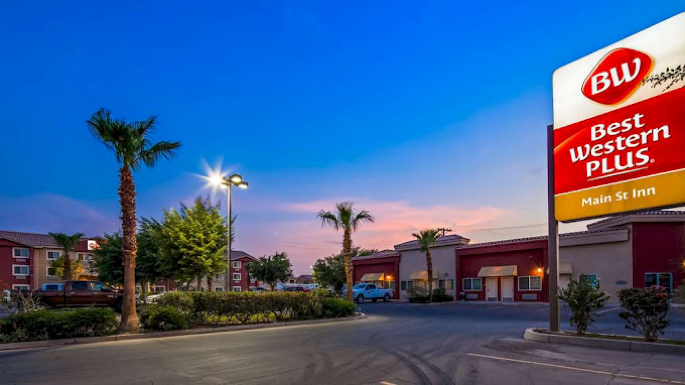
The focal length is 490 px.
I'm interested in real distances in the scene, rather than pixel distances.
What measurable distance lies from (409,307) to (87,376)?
1199 inches

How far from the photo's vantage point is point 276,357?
11461 mm

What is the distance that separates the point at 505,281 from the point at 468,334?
94.7 ft

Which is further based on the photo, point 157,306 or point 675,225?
point 675,225

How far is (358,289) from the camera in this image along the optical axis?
44812 millimetres

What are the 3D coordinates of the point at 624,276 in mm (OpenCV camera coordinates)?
(20158, 5992, 35281)

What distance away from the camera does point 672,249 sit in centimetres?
3475

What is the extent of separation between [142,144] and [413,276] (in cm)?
3876

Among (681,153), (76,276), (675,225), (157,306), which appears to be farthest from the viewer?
(76,276)

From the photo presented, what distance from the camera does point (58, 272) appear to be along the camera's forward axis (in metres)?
59.3

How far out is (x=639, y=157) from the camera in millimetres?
13219

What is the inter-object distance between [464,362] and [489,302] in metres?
34.6

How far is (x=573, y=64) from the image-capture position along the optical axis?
15.6 m

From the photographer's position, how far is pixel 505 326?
1984cm

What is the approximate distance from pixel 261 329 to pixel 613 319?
16.5 metres

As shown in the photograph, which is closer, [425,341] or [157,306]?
[425,341]

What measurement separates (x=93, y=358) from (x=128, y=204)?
6.80 meters

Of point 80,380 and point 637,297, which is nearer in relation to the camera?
point 80,380

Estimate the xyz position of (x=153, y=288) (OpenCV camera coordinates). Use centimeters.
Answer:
(-2634, 1342, 6862)

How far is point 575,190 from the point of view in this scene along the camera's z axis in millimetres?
15094

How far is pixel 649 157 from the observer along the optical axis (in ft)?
42.6

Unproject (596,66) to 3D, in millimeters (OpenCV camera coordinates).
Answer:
(7624, -3773, 14781)

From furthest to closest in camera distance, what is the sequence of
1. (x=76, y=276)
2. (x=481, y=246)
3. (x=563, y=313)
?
(x=76, y=276)
(x=481, y=246)
(x=563, y=313)
